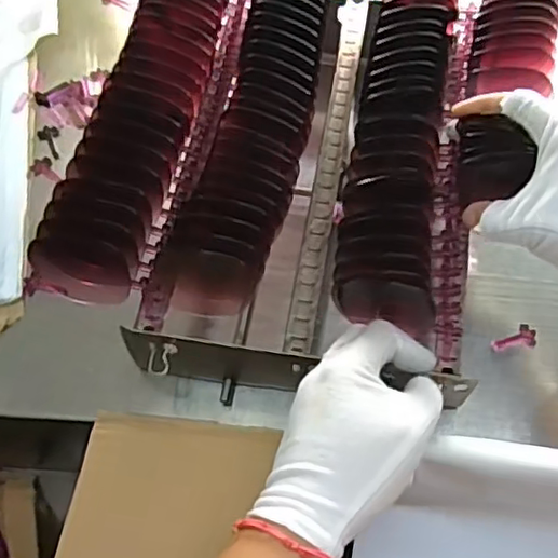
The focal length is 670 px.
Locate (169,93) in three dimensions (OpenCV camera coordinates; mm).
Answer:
(-64, -110, 417)

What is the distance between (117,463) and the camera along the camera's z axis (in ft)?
1.238

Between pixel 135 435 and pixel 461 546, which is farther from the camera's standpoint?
pixel 461 546

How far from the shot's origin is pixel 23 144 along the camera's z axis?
0.542 metres

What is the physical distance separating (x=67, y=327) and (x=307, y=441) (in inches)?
8.86

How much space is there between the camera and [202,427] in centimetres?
40.2

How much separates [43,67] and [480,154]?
0.387 m

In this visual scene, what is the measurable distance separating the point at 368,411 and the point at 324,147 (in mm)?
210

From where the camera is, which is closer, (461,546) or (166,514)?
(166,514)

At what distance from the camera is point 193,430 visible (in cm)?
40.0

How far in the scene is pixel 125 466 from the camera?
0.378 m

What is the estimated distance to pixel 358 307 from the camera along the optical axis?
40.1cm

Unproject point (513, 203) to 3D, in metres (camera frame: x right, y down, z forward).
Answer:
(0.127, -0.040, 0.359)

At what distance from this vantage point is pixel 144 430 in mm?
391

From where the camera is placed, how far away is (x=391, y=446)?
1.000 ft

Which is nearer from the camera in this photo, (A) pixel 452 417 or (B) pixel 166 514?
(B) pixel 166 514

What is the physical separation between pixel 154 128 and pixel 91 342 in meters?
0.159

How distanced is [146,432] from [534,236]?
9.55 inches

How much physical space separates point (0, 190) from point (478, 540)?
424 mm

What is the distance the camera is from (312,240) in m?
0.420

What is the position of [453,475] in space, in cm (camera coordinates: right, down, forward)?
(11.0, 12.3, 40.6)
